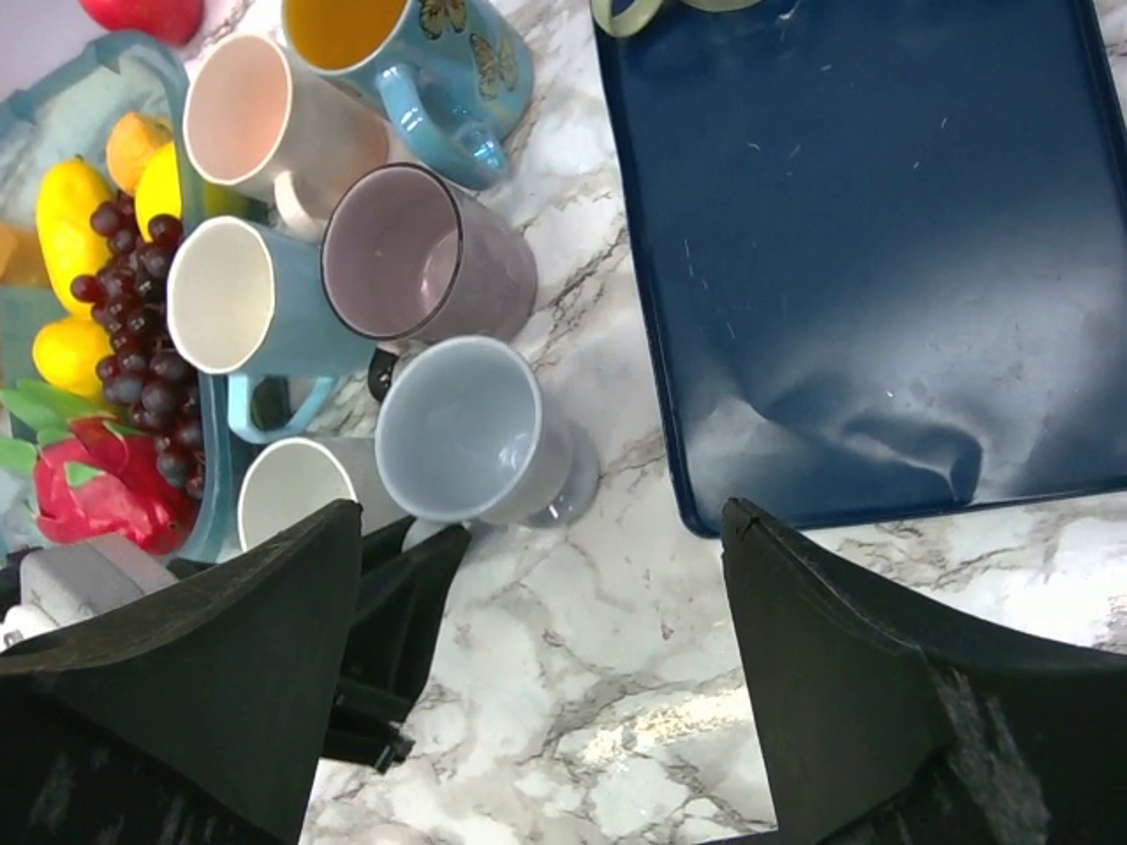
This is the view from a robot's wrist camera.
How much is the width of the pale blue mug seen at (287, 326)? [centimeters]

8.0 centimeters.

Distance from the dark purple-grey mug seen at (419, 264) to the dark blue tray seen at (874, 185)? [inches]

10.0 inches.

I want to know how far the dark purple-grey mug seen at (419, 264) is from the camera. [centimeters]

42.0 centimeters.

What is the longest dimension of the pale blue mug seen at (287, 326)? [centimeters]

11.7 centimeters.

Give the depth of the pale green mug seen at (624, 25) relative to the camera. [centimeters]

36.3 centimeters.

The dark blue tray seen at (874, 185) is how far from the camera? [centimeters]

33.0 centimeters.

